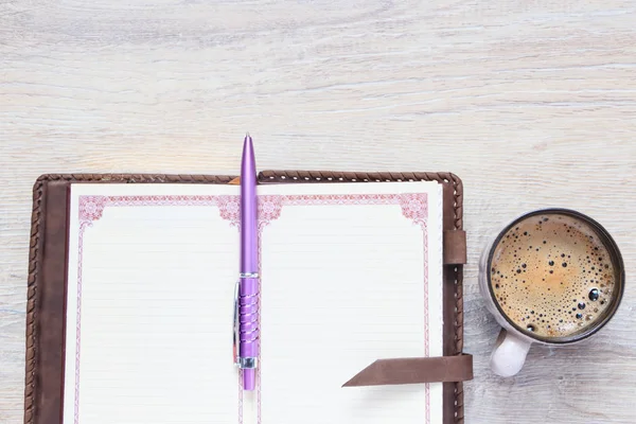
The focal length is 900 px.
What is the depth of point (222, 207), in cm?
48.1
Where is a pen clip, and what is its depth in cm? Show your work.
Location: (235, 324)
Opposite edges: (235, 365), (236, 281)
Span in pixels = √((236 - 235)² + (365 - 281)²) = 84 px
True span ≈ 4.4 cm
Depth = focal length · true span / span in pixels = 900 · 4.4 / 84 = 47.1 cm
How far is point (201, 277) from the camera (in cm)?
48.1
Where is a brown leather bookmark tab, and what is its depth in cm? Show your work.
Location: (414, 371)
Opposite edges: (342, 385), (472, 366)
Span in pixels = √((472 - 342)² + (385 - 366)²) = 131 px
True span ≈ 6.8 cm
Depth = focal length · true span / span in pixels = 900 · 6.8 / 131 = 46.7 cm
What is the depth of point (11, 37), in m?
0.53
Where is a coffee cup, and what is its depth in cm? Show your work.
Location: (549, 282)
Opposite edges: (490, 365), (594, 221)
Span in pixels = √((594 - 490)² + (365 - 221)²) = 178 px
True span ≈ 9.6 cm
Depth = focal length · true span / span in pixels = 900 · 9.6 / 178 = 48.5 cm
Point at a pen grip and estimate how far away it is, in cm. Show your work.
Location: (248, 317)
Opposite edges: (248, 278), (248, 356)
Span in pixels = 356 - 278 = 78 px
True span ≈ 4.1 cm
Depth = focal length · true span / span in pixels = 900 · 4.1 / 78 = 47.3 cm
